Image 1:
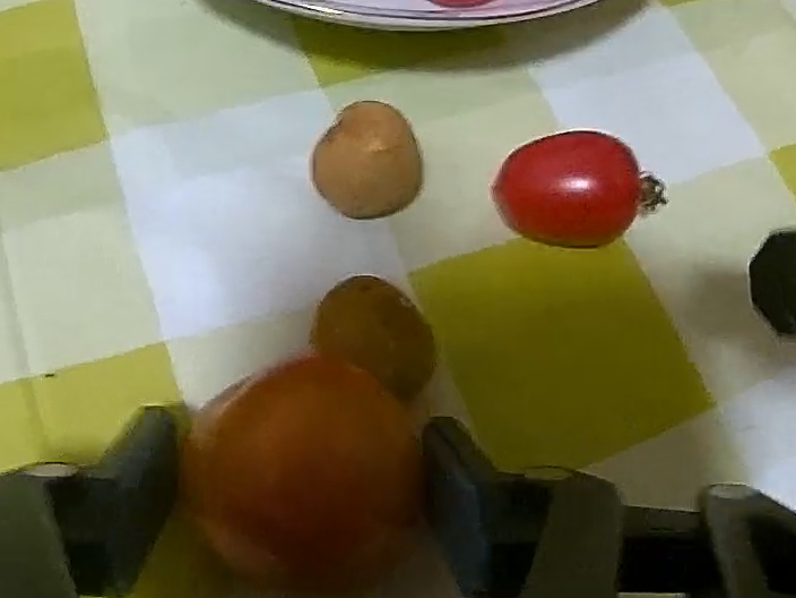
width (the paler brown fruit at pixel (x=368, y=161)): 0.025 metres.
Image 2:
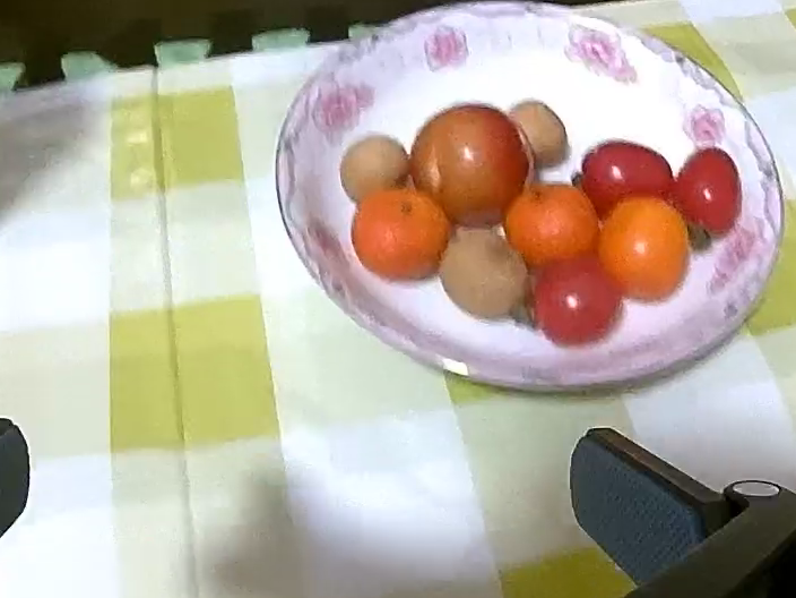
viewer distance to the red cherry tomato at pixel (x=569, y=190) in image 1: 0.181 metres.
